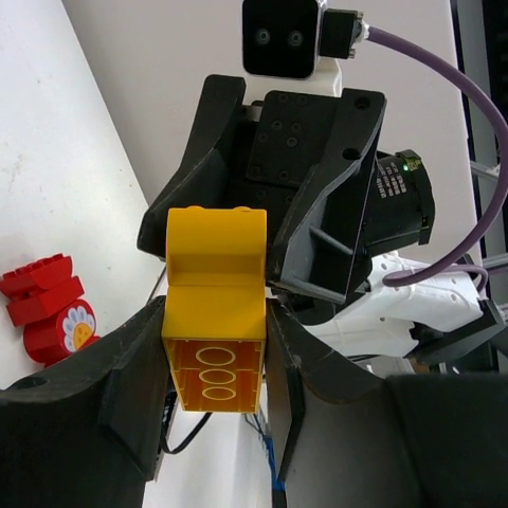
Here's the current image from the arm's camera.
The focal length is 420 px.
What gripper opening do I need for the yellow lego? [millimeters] 32 millimeters, roughly.
